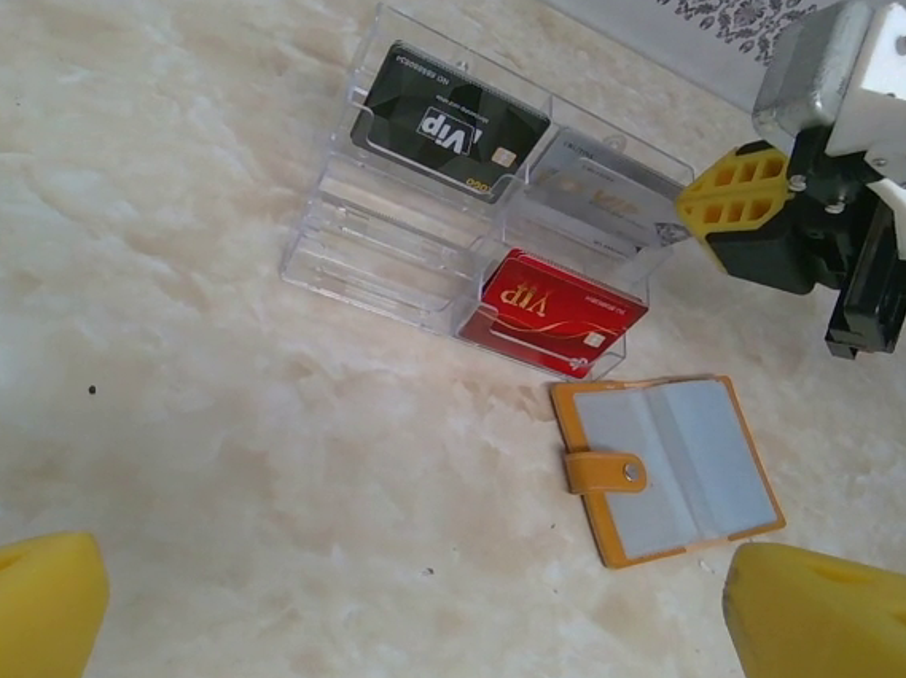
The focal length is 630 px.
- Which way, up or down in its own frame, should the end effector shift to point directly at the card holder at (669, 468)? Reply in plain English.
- You'd move down.
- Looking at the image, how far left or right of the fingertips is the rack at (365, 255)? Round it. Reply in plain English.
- I'd say 1 inch left.
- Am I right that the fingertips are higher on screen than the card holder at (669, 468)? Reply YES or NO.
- NO.
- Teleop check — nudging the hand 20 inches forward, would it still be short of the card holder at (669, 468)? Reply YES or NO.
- NO.
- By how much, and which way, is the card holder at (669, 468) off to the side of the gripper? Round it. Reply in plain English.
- Maybe 6 inches right.
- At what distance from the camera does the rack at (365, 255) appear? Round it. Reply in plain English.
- 14 inches from the camera.
